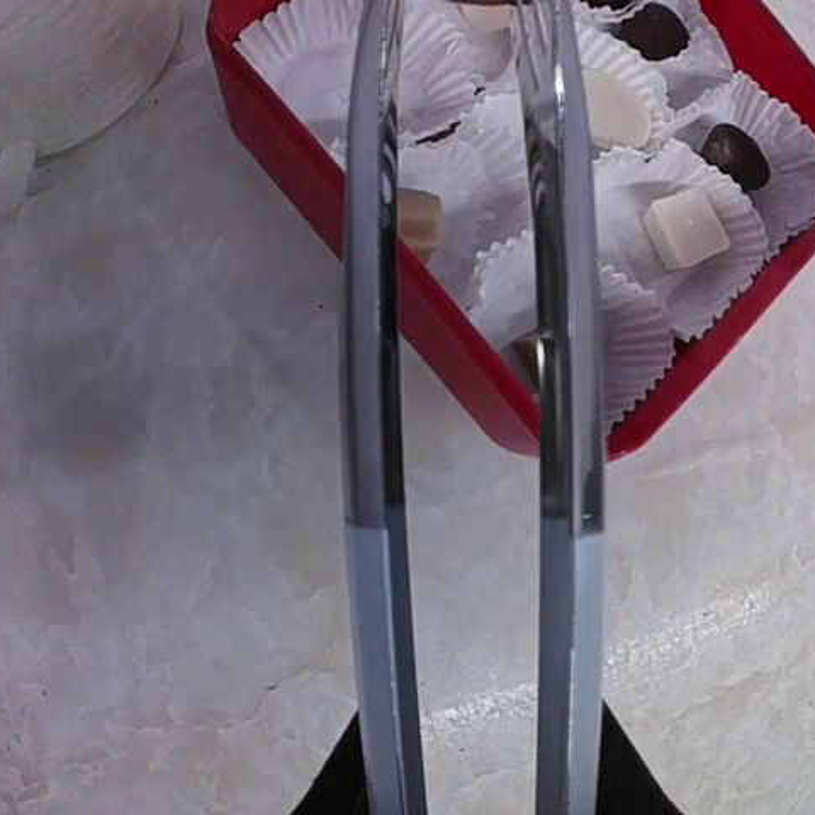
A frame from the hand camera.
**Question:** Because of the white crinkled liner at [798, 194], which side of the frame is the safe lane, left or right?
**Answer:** left

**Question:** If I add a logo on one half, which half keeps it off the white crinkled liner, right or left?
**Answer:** left

